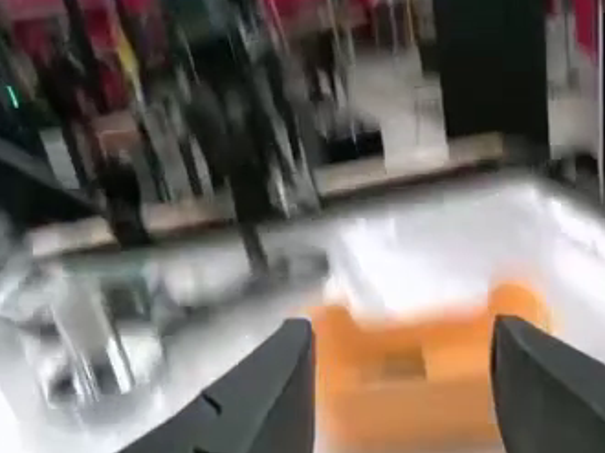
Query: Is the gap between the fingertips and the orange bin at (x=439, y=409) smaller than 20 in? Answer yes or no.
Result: Yes.
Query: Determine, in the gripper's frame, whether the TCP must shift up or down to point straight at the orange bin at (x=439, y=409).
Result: Down.
